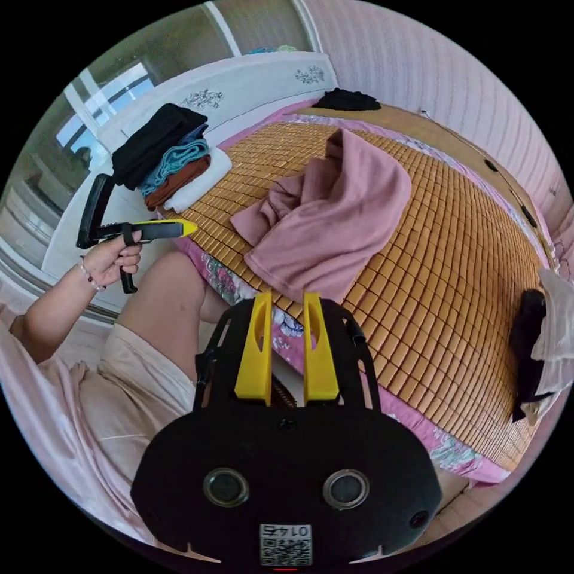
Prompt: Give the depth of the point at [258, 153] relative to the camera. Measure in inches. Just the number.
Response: 22.0

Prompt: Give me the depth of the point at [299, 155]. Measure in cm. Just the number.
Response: 49.2

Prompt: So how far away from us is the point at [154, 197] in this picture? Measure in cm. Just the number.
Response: 37.9

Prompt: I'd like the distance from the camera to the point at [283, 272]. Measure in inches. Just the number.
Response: 12.8

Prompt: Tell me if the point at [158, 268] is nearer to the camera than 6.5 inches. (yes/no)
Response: no

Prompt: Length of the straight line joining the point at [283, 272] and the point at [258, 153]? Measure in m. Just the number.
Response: 0.603

